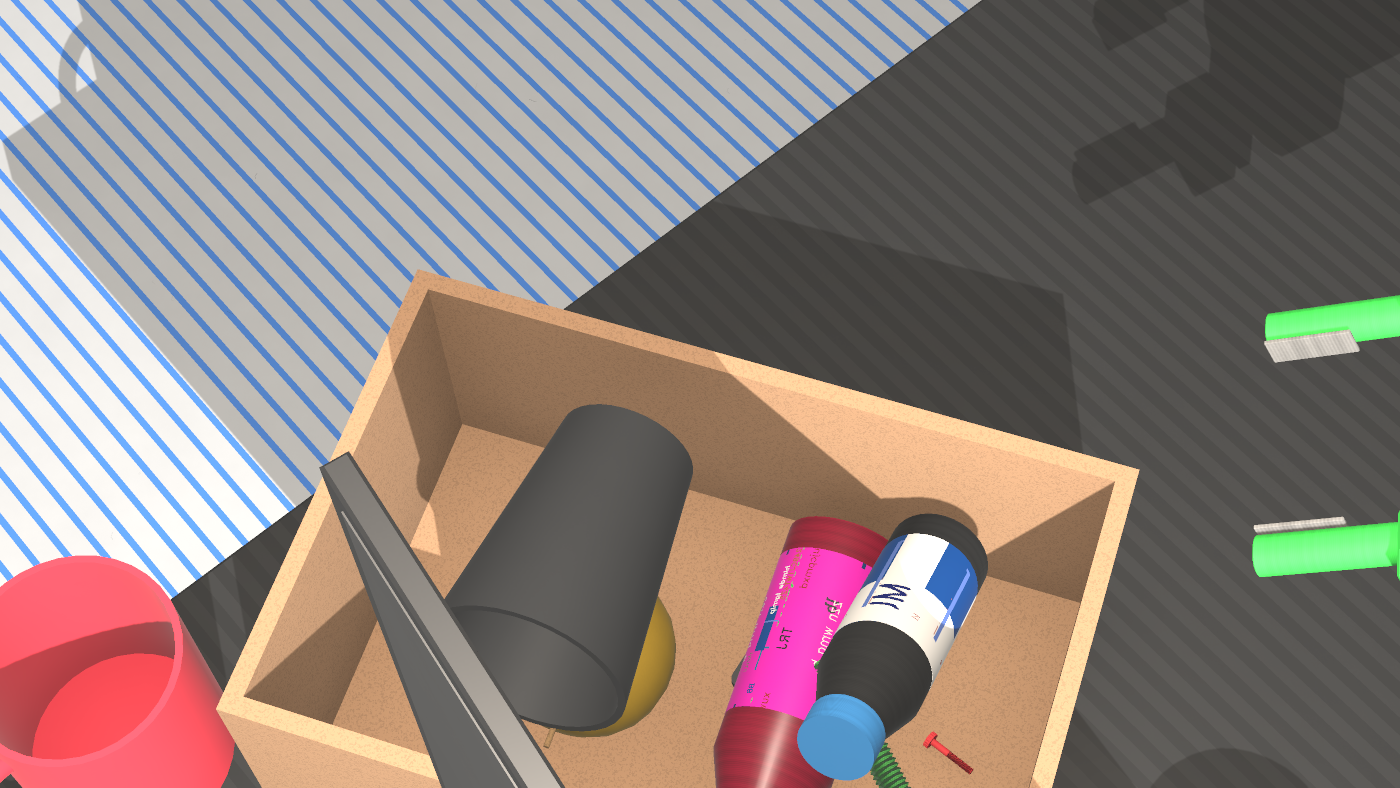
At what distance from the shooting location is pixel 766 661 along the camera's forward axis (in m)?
0.94

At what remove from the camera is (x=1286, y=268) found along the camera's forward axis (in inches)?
42.38

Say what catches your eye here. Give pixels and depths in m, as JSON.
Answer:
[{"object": "bolt", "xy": [946, 752], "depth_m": 0.961}, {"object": "cup", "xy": [577, 568], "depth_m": 0.850}]

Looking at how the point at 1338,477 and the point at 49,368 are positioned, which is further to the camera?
the point at 49,368

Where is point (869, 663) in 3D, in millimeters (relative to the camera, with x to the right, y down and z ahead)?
(63, 100, 868)

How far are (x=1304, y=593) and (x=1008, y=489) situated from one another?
0.527 ft

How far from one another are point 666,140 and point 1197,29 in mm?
1076

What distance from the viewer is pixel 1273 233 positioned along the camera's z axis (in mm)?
1086

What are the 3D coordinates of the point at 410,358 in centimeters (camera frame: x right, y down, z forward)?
(-11.8, -1.4, 94.6)

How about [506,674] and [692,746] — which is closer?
[506,674]

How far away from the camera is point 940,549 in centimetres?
92.4

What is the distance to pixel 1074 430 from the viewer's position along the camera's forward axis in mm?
1039

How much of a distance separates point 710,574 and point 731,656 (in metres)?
0.04

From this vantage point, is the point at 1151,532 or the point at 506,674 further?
the point at 1151,532

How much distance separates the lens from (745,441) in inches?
38.11

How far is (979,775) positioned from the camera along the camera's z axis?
3.151ft

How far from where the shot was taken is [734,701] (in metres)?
0.94

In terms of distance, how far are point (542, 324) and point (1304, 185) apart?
15.37 inches
